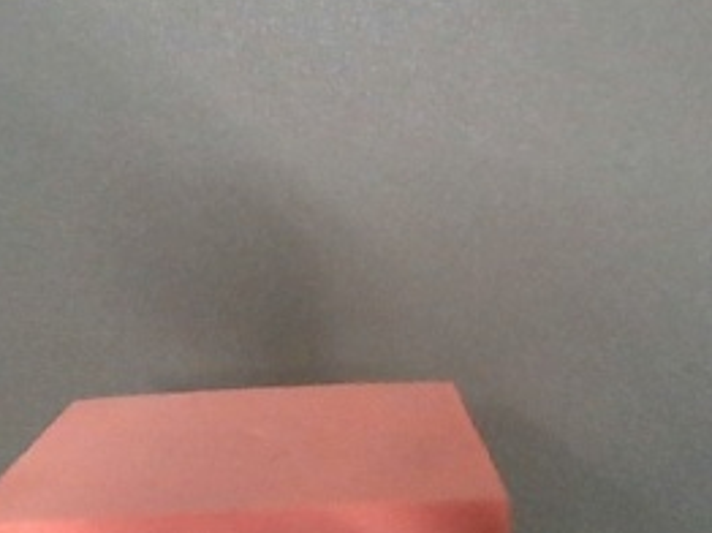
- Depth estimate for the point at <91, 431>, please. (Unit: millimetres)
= 155
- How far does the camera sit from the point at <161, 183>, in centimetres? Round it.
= 21
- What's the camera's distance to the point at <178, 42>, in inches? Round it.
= 8
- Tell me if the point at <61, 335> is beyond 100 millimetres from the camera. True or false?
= True
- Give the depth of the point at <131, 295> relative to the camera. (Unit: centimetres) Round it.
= 21
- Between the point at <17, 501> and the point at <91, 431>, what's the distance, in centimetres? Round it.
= 3
